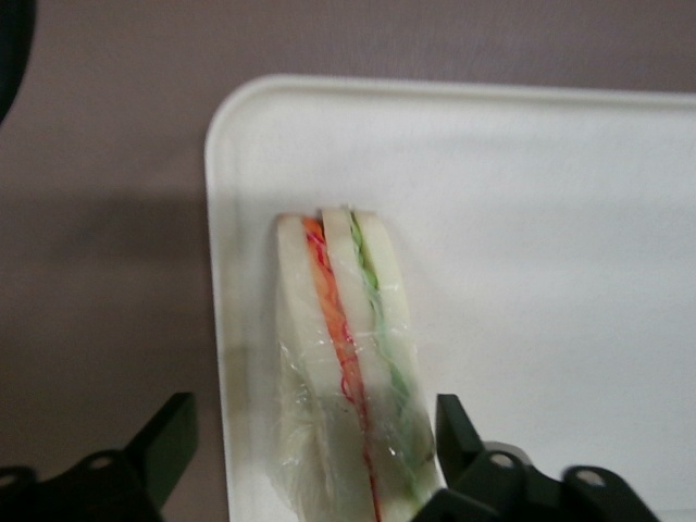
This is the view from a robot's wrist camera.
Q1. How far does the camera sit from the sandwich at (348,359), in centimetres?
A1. About 15.6 cm.

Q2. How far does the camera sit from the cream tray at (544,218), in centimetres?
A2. About 21.1 cm.

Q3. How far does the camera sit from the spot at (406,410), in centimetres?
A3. About 15.4 cm.

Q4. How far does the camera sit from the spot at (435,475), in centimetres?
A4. About 15.2 cm.

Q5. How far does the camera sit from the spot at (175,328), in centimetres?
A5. About 21.0 cm.

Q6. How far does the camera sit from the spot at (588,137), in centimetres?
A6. About 20.3 cm.

